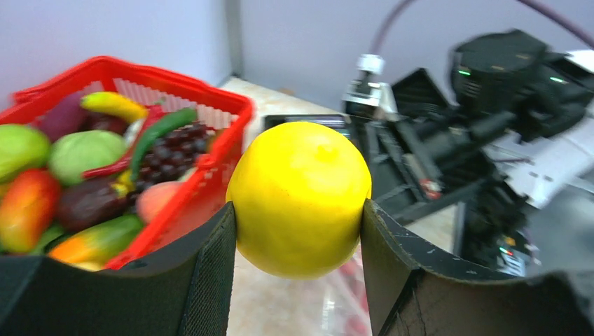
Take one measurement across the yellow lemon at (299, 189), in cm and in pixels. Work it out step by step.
Real span ~ 7.2 cm
Endpoints: (276, 275), (317, 124)
Span in the image = sqrt((317 - 276)**2 + (275 - 124)**2) = 156 px
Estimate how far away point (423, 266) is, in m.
0.071
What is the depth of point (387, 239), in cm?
9.7
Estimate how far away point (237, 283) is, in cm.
52.2
